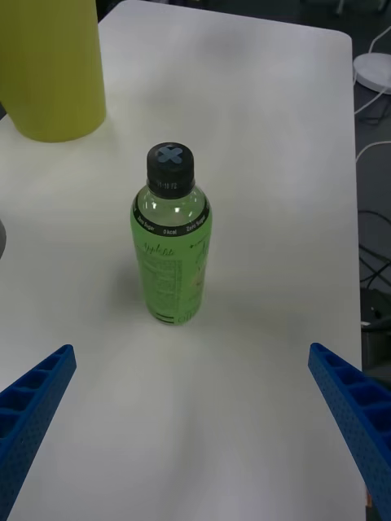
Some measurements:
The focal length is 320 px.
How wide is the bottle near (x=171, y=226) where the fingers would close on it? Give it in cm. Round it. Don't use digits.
six centimetres
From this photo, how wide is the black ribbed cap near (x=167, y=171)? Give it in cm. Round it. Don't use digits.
three centimetres
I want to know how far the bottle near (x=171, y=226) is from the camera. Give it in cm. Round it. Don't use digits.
twenty-two centimetres
